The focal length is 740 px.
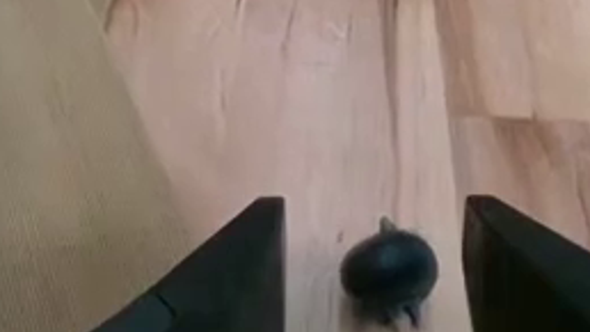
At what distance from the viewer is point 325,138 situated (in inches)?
5.69

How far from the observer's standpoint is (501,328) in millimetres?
90

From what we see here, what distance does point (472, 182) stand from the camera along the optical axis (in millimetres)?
138

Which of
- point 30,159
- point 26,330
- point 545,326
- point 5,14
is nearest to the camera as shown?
point 545,326

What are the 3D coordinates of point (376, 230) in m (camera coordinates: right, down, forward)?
(0.014, 0.011, 0.131)

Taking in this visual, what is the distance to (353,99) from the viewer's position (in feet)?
0.497

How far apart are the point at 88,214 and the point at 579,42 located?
112mm

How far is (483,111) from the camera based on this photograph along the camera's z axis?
0.150 meters

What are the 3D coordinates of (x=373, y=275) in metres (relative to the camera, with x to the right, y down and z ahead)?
(0.012, 0.016, 0.115)

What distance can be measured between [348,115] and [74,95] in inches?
2.14

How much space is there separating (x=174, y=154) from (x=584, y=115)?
83mm

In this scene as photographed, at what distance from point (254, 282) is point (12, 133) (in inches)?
3.09

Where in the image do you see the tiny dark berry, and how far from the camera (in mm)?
(389, 269), 115 mm

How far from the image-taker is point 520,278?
3.28 inches

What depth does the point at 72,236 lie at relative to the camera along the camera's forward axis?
0.413ft

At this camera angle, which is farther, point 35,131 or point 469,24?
point 469,24

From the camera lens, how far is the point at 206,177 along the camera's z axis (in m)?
0.138

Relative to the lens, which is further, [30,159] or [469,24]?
[469,24]
